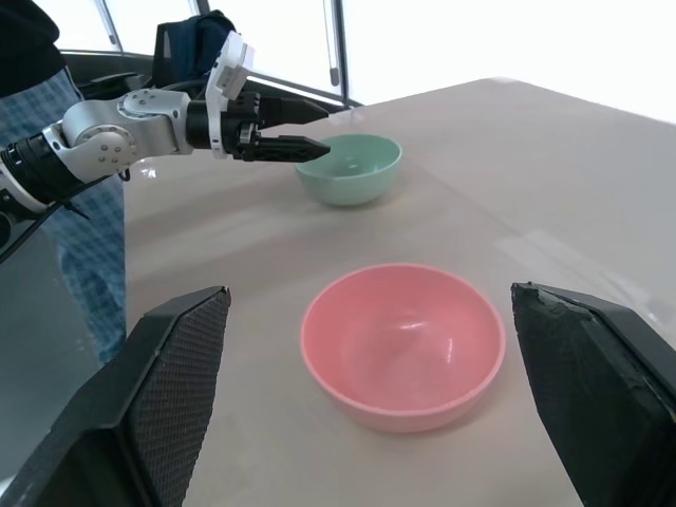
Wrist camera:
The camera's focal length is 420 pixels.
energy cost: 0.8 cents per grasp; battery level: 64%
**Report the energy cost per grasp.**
0.8 cents

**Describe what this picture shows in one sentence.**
A pink bowl sits on a pale table between two dark gripper fingers, while a white and black robot arm reaches toward a green bowl farther back and a person stands at the left.

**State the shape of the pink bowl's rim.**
Round

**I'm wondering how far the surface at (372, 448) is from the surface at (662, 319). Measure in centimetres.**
24.0

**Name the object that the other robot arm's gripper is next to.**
The green bowl

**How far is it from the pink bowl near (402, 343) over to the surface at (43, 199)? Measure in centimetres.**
34.7

